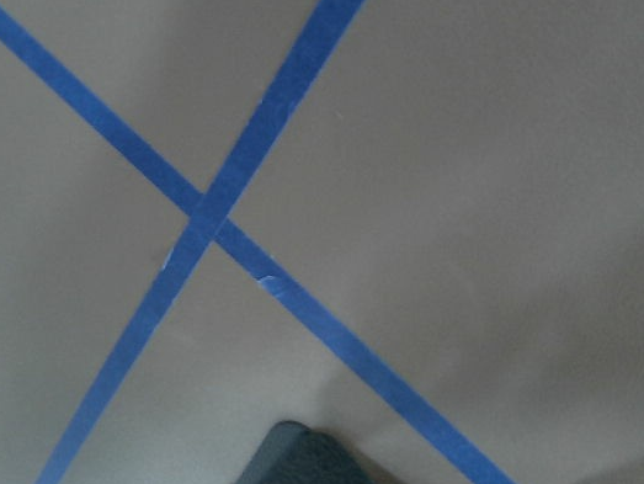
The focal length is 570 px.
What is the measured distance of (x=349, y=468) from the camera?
0.181m

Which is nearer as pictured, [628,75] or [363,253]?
[628,75]

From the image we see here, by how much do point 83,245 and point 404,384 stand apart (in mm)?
128

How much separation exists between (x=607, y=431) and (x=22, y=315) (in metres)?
0.221

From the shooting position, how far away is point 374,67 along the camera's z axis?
0.148 meters

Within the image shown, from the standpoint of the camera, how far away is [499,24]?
0.134m

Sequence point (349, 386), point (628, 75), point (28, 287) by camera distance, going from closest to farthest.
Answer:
point (628, 75), point (349, 386), point (28, 287)

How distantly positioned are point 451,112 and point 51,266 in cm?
16.4

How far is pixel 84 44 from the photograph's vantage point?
0.603ft

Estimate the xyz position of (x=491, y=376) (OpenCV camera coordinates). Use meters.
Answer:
(0.047, 0.037, 0.158)

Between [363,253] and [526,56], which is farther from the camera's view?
[363,253]

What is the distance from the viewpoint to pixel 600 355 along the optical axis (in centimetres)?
14.5

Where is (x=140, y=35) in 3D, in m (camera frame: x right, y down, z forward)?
(-0.055, -0.063, 0.174)

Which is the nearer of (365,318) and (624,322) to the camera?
(624,322)

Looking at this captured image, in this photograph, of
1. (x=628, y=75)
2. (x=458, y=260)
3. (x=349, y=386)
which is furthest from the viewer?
(x=349, y=386)

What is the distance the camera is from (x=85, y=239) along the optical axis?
208mm

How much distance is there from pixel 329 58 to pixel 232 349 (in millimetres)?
101

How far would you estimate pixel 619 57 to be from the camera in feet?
0.411

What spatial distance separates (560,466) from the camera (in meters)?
0.158

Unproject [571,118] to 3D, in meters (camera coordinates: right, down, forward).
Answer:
(0.057, -0.028, 0.132)

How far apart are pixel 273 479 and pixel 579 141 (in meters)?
0.144

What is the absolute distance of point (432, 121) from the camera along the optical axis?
5.74 inches

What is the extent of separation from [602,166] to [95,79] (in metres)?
0.153
